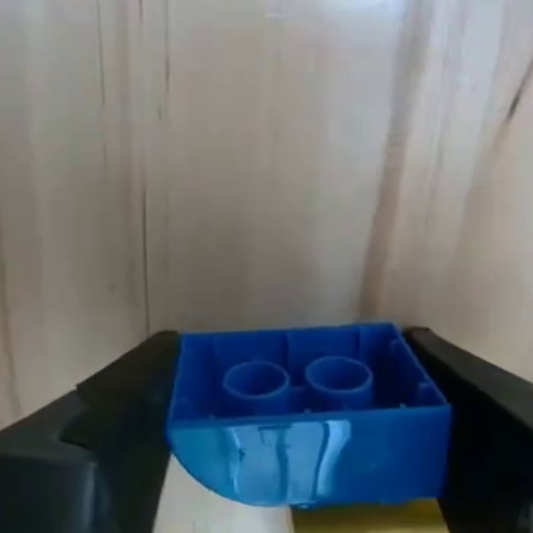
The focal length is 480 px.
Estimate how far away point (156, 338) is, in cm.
9.6
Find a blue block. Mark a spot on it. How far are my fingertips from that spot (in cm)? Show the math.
Where the fingertips would meet: at (286, 351), depth ≈ 10.9 cm
Blue block: at (341, 443), depth ≈ 7.0 cm
Ahead = object depth - fingertip depth = 7.0 - 10.9 = -3.9 cm
Right of the fingertips ≈ 0.4 cm
Down from the fingertips ≈ 0.7 cm
Total distance = √(ahead² + right² + down²) = √((-3.9)² + 0.4² + 0.7²) = 4.0 cm
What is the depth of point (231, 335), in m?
0.092
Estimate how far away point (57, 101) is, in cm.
8.2
